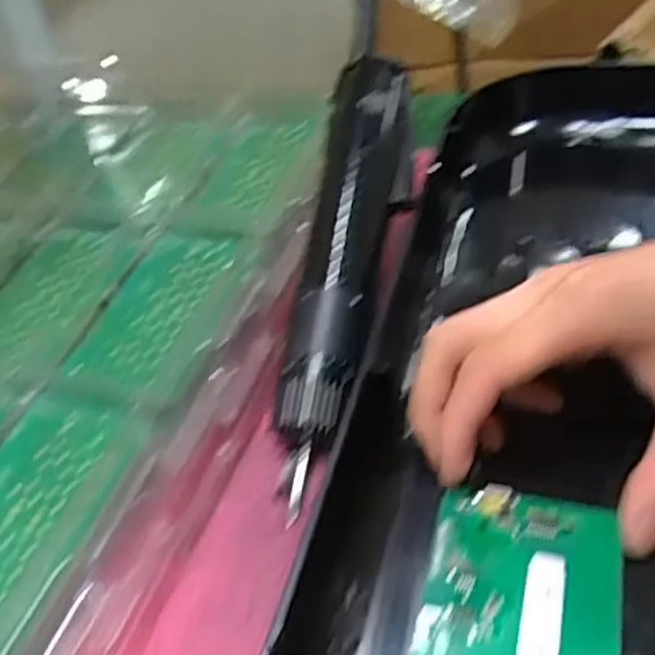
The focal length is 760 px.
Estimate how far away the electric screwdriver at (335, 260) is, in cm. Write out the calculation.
Edge pixels: (382, 57), (294, 522)
Physical size parallel to the image plane ≈ 21.2 cm
Size in pixels = sqrt((382 - 294)^2 + (522 - 57)^2) = 473 px
Distance = focal length * physical size / size in pixels = 760 * 21.2 / 473 = 34.1 cm
